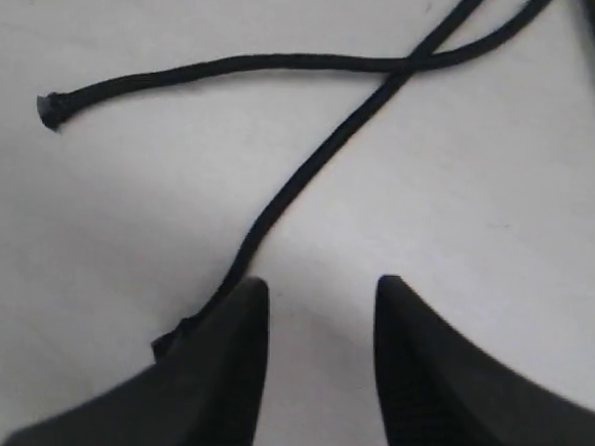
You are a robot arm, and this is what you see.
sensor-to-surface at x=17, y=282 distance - 8.0 in
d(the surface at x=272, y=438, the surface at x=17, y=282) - 4.6 in
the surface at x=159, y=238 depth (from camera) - 8.1 in
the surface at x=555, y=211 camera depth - 8.1 in
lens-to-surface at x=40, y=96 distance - 8.3 in
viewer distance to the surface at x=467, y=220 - 8.1 in
